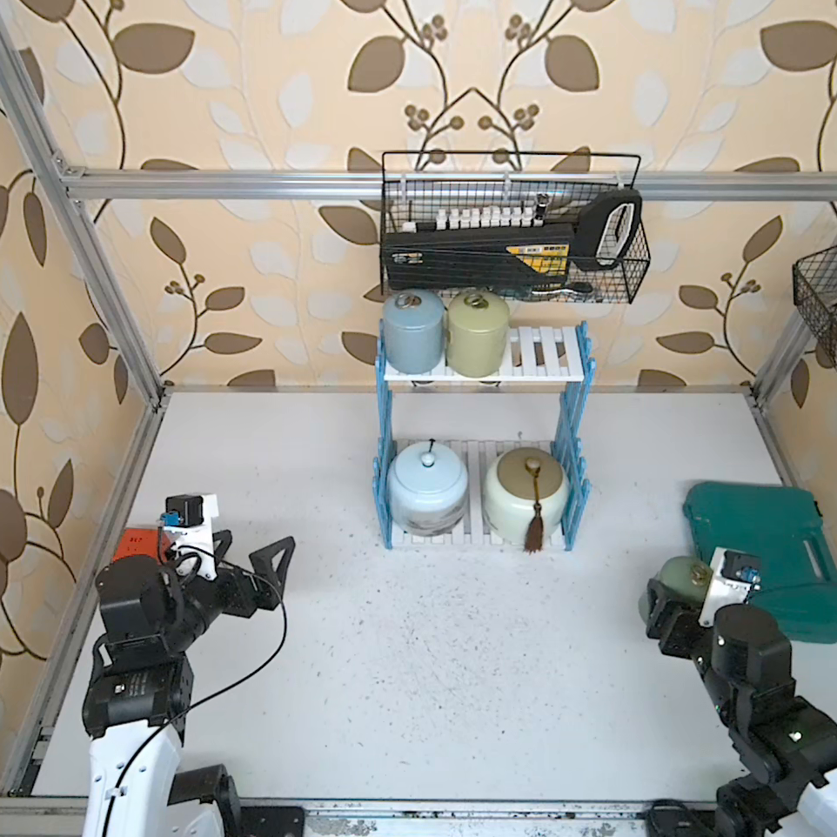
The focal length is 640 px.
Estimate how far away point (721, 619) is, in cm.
63.5
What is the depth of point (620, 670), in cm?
89.8
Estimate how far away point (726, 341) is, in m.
1.18
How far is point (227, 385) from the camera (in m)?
1.27
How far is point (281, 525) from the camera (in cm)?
104.3
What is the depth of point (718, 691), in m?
0.66
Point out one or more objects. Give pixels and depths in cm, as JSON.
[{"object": "blue cylindrical tea canister", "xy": [414, 319], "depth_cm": 81.2}, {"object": "cream jar with tassel", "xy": [525, 486], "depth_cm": 93.7}, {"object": "black yellow tool box", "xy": [503, 257], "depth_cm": 84.0}, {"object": "white bit row", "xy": [492, 217], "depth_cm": 84.4}]
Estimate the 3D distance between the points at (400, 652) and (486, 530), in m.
0.23
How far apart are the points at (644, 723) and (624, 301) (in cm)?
57.8
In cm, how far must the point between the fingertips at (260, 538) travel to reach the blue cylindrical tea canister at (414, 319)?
33.3
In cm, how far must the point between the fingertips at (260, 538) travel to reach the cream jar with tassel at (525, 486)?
38.5
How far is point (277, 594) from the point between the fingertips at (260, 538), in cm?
10.0
